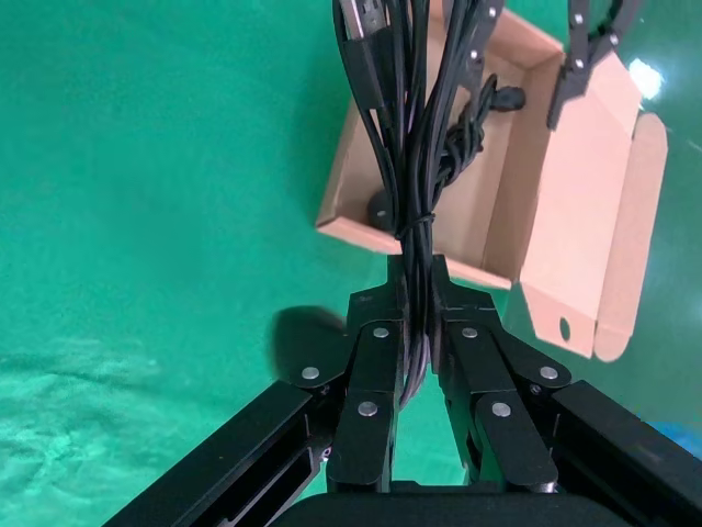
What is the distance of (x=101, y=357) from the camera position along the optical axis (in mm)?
356

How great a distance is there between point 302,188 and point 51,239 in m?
0.18

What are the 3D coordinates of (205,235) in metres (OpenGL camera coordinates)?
(-0.112, 0.022, -0.381)

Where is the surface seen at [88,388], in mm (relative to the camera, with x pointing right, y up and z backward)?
(-186, -89, -353)

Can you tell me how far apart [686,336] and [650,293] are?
93 millimetres

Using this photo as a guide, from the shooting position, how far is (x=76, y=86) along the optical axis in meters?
0.35

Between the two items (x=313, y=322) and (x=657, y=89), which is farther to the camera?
(x=657, y=89)

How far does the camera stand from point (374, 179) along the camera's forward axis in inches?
16.46

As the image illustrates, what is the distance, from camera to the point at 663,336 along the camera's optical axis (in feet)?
1.88

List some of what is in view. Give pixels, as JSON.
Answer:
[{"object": "mouse cable", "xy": [415, 132]}]

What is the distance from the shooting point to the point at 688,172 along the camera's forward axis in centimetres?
59.0

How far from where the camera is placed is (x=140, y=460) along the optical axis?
36.5 cm

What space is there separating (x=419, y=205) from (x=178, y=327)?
29.1cm

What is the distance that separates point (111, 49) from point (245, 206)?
0.14m

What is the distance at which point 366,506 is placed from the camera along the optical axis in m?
0.07

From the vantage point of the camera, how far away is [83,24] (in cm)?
35.5

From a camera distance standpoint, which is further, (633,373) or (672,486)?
(633,373)
